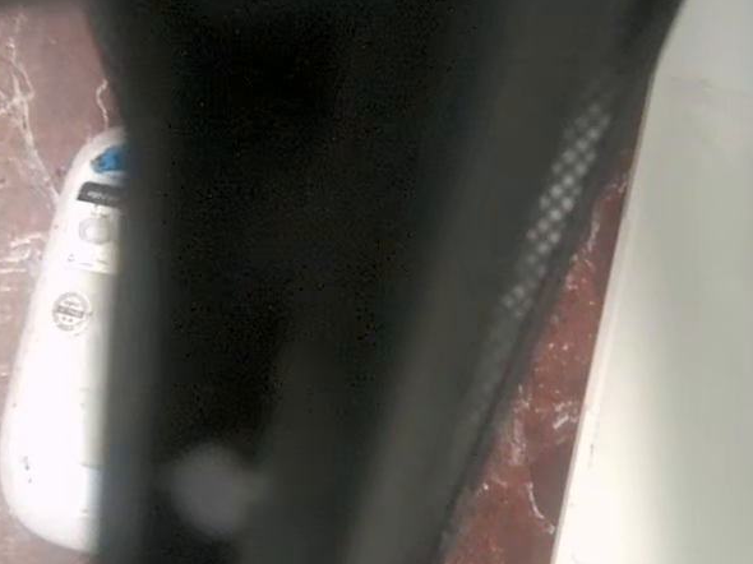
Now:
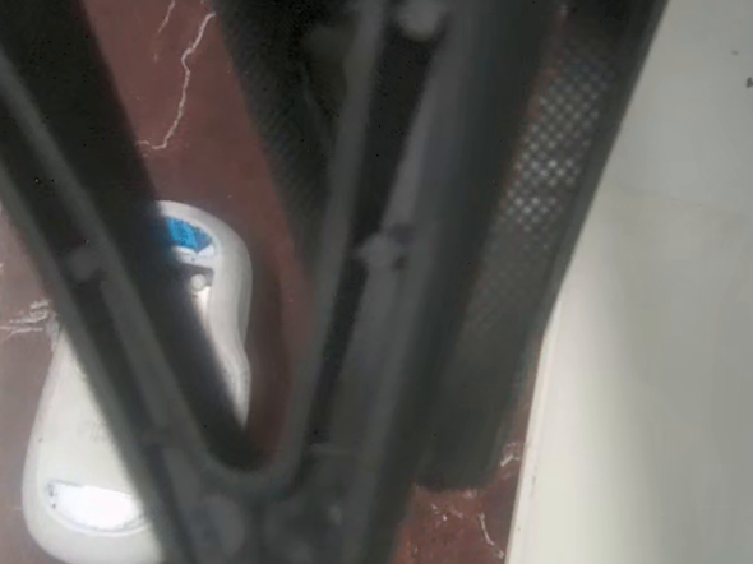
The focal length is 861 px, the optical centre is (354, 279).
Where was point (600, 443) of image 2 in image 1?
[675, 405]
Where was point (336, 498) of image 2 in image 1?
moved
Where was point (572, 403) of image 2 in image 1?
[642, 358]
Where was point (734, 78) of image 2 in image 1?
out of view
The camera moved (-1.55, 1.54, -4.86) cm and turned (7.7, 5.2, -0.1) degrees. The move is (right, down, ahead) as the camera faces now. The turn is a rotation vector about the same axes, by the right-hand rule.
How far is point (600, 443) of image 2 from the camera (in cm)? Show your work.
In image 1: (675, 405)
Lens distortion: small, but non-square pixels can throw off triangulation
Depth by eye ≈ 30.3 cm
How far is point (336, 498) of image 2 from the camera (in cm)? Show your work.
In image 1: it moved, so can't triangulate
Depth by eye ≈ 6.8 cm
